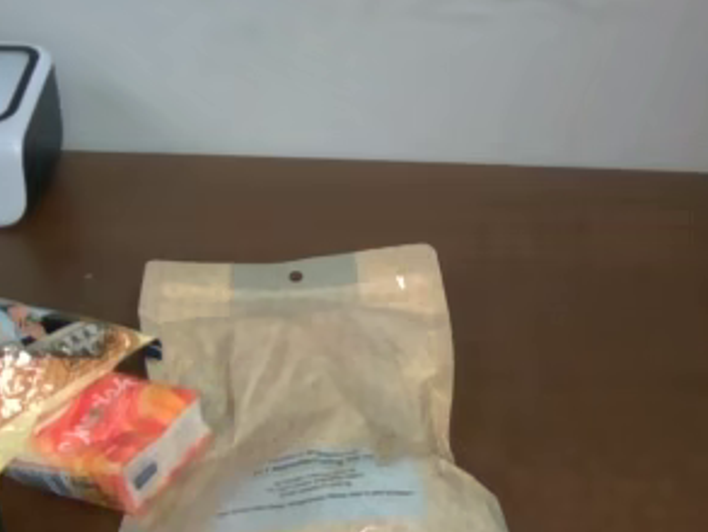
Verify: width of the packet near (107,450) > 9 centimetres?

No.

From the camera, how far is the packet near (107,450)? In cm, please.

~29.4 centimetres.

